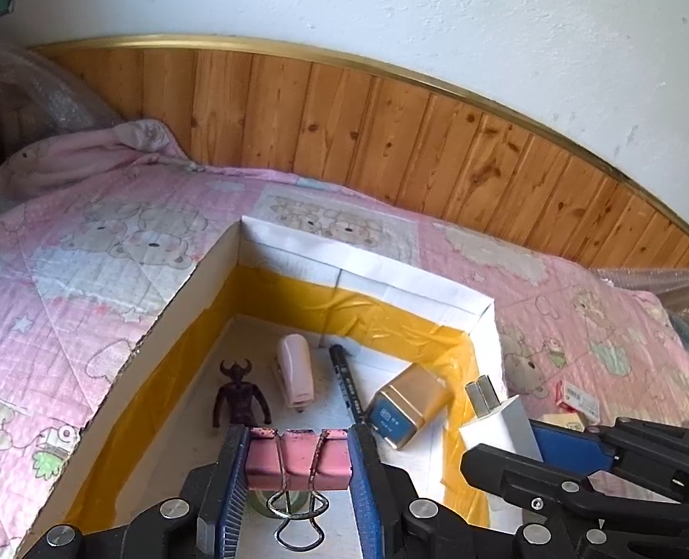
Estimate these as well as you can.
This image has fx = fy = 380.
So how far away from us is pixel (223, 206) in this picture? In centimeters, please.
Approximately 54.4 cm.
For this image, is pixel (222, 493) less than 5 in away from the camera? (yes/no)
Yes
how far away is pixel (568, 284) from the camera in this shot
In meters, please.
Approximately 0.674 m.
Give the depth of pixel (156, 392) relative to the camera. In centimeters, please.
21.8 cm from the camera.
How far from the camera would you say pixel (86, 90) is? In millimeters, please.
508 mm from the camera.
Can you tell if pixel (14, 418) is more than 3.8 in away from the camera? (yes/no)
Yes
